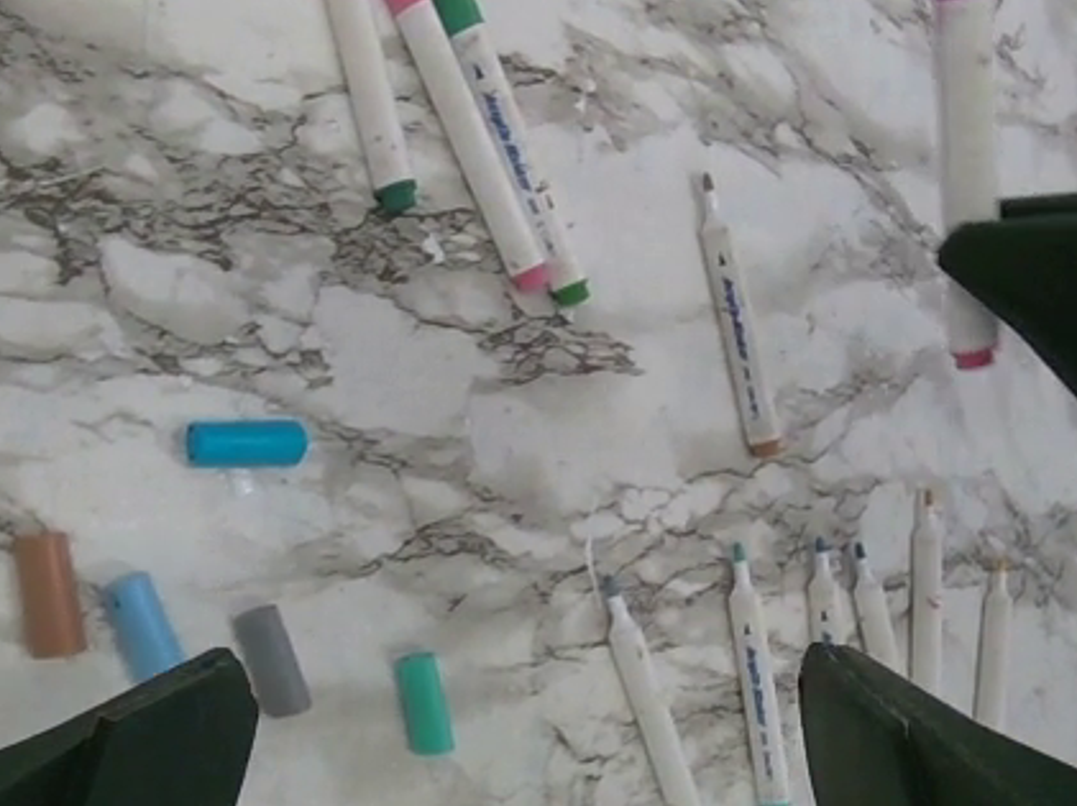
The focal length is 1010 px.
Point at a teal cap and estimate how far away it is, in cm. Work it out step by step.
Position in the image: (418, 676)
Endpoints: (413, 653), (434, 753)
Apparent span = √((434 - 413)² + (753 - 653)²) = 102 px
Real span ≈ 3.2 cm
Depth = focal length · real span / apparent span = 1010 · 3.2 / 102 = 31.7 cm
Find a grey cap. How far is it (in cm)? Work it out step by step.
Position in the image: (269, 656)
Endpoints: (252, 609), (290, 715)
Apparent span = √((290 - 252)² + (715 - 609)²) = 113 px
Real span ≈ 3.2 cm
Depth = focal length · real span / apparent span = 1010 · 3.2 / 113 = 28.6 cm
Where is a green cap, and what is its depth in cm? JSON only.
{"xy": [451, 11], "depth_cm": 31.4}
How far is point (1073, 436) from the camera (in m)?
0.575
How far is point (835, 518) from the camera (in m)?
0.440
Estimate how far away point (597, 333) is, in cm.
35.9
